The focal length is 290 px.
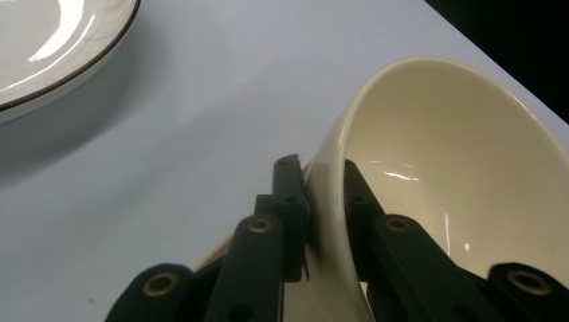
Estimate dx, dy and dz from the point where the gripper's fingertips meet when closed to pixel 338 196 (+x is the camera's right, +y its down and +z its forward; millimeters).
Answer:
(4, 1, -40)

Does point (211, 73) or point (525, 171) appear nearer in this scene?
point (525, 171)

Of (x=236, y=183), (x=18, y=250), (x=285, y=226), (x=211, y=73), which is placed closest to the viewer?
(x=285, y=226)

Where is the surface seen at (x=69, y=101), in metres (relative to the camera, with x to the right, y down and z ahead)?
(-0.097, -0.027, 0.129)

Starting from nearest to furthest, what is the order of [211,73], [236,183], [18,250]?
[18,250], [236,183], [211,73]

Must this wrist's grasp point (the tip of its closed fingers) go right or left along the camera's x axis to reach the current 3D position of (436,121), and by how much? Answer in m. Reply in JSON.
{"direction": "right", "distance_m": 0.059}

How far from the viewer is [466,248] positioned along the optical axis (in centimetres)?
13.0

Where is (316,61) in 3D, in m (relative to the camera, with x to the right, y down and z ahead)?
(0.022, -0.069, 0.200)

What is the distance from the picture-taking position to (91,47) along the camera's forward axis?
0.132 metres

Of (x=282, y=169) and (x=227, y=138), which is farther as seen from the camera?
(x=227, y=138)

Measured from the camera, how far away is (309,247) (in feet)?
0.279

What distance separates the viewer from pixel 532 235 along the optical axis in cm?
10.4

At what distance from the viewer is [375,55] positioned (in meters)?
0.227

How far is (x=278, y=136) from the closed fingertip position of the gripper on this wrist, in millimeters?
54

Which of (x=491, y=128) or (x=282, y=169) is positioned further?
(x=491, y=128)

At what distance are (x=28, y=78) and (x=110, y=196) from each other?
0.203ft

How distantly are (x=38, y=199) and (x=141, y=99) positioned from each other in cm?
6.0

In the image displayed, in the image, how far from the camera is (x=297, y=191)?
81mm

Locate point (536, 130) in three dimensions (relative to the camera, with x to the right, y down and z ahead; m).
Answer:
(0.093, -0.011, 0.106)

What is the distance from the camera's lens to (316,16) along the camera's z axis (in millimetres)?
222

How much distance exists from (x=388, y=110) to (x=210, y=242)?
96mm

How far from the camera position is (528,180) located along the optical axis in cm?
11.0

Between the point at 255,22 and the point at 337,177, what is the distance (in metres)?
0.158

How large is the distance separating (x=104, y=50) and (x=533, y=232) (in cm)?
17.6

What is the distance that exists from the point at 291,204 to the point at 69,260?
8.9 cm

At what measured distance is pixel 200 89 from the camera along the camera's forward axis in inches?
6.18

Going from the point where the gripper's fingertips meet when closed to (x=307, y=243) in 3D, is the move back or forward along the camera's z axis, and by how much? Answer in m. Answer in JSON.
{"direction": "back", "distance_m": 0.027}
